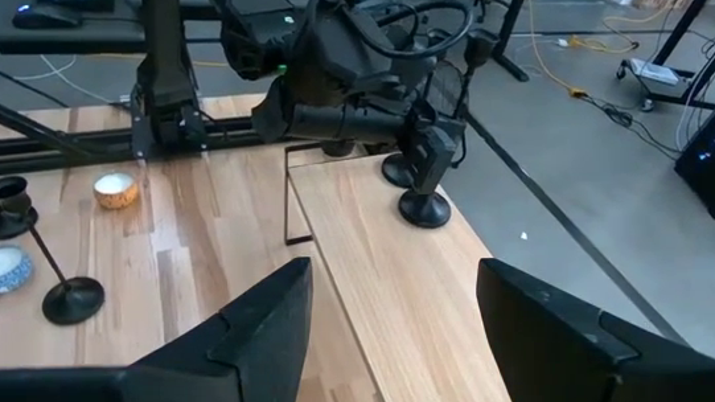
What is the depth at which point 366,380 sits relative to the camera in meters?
0.537

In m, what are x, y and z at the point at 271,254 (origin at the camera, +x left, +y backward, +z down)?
(0.132, -0.659, 0.082)

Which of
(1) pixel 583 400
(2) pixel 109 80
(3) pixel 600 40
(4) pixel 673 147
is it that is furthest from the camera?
(3) pixel 600 40

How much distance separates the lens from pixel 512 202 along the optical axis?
7.117 feet

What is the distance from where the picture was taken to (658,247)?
2.084 metres

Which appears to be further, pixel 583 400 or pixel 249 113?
pixel 249 113

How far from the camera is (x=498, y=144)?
253.7 centimetres

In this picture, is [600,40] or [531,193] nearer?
[531,193]

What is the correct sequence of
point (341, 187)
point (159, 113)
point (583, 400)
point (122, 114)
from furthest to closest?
point (122, 114) → point (159, 113) → point (341, 187) → point (583, 400)

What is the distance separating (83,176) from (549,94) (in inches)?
122.59

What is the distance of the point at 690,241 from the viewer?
7.057 ft

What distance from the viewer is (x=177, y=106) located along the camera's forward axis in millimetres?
755

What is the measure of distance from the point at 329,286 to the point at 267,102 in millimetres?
325

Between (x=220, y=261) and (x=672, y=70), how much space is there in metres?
3.877

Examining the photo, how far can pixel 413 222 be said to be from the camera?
21.24 inches

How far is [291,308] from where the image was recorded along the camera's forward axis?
8.2 cm

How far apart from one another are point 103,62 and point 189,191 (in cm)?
231.5

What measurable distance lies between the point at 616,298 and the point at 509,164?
90.0 cm

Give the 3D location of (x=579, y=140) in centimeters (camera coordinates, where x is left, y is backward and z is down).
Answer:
(-141.6, -269.8, -38.3)

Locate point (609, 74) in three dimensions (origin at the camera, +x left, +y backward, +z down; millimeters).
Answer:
(-2091, -3490, -1045)

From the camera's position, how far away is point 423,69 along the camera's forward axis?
384 mm

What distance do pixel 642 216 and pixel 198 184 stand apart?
2344mm

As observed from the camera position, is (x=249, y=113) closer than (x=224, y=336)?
No
